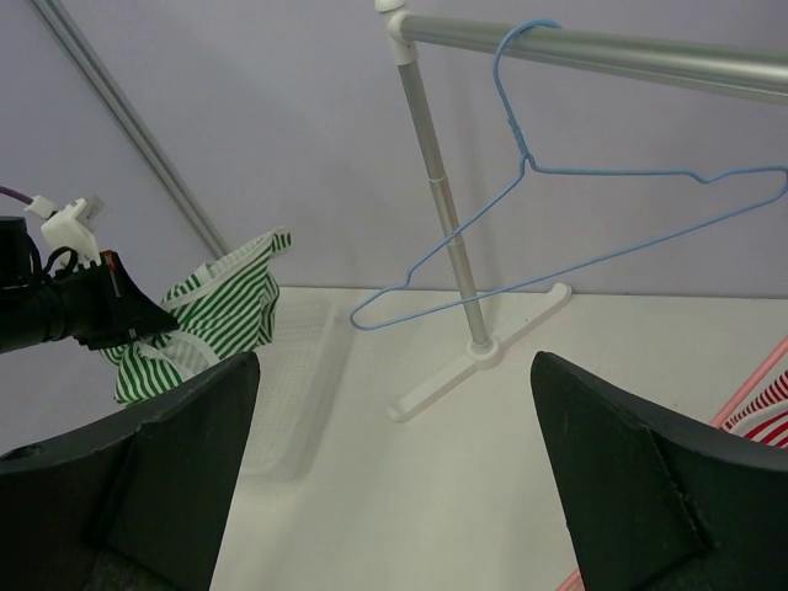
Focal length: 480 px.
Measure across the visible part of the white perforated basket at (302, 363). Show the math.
Physical size: about 31.8 cm
Edges: (264, 476), (320, 296)
Apparent size = sqrt((320 - 264)^2 + (476 - 296)^2) = 189 px
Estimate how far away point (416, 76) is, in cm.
47.5
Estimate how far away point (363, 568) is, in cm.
61.6
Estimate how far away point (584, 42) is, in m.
0.267
